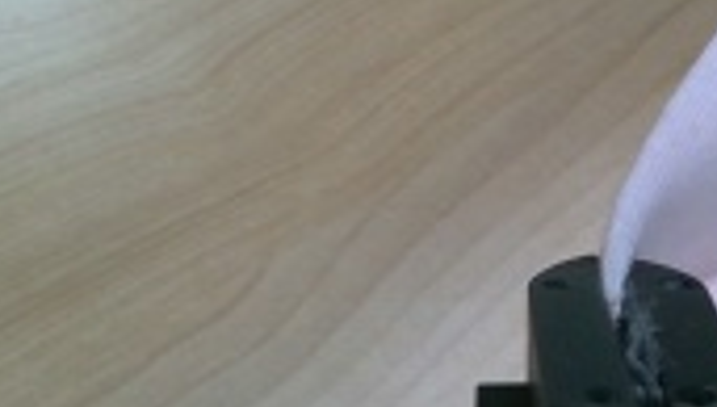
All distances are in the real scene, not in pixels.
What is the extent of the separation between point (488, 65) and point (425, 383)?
0.280 feet

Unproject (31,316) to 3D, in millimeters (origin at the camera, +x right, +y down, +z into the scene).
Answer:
(-61, 22, 185)

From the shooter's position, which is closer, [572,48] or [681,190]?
[681,190]

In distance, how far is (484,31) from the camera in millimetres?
229

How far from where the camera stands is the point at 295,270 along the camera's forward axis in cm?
19.0

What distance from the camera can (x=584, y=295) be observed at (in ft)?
0.322

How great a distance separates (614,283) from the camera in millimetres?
104

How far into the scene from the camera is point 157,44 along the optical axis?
22.6cm

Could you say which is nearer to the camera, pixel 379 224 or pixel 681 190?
pixel 681 190

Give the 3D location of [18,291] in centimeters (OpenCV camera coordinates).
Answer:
(-6.4, 1.8, 18.8)

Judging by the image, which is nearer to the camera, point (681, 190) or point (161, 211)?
point (681, 190)

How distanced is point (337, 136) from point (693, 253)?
10.3 cm

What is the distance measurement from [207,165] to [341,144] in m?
0.029

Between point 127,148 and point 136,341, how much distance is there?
46 mm

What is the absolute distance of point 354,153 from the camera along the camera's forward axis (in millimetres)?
207

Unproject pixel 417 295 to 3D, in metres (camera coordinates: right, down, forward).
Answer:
(0.012, 0.019, 0.186)

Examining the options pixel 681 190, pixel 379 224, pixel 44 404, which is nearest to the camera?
pixel 681 190

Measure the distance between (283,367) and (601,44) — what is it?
11.5 centimetres

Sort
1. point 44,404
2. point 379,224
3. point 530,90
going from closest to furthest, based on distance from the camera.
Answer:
point 44,404 → point 379,224 → point 530,90

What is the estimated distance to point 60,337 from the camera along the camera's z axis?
18.2 centimetres

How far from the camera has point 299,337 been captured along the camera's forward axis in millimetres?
181

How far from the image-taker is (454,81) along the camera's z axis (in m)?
0.219

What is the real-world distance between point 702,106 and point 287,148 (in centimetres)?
11.1
